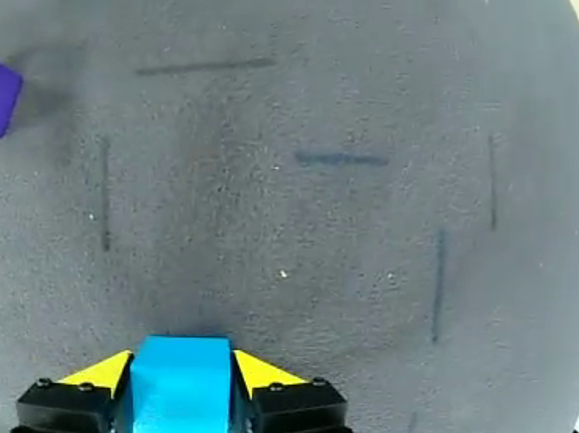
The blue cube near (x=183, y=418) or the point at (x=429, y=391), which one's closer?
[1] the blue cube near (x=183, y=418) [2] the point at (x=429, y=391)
[1]
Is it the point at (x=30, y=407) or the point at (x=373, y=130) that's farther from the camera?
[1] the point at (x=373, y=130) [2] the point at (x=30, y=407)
[1]
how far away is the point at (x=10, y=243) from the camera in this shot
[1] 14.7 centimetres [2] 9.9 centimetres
[2]
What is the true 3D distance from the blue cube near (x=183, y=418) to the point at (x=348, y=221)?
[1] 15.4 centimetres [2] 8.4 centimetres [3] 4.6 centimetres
[2]
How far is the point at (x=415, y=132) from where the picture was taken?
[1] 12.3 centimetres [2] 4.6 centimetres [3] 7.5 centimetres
[1]
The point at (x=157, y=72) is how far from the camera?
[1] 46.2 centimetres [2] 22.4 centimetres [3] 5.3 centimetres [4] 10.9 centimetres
[4]
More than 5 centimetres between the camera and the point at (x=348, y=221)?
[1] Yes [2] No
[1]
